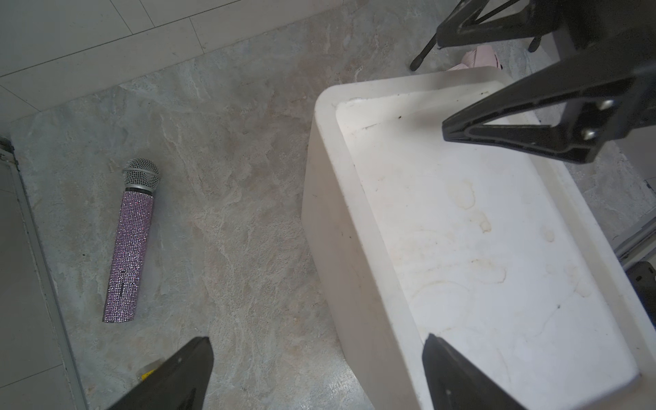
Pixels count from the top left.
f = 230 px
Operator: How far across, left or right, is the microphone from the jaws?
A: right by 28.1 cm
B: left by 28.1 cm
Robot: B
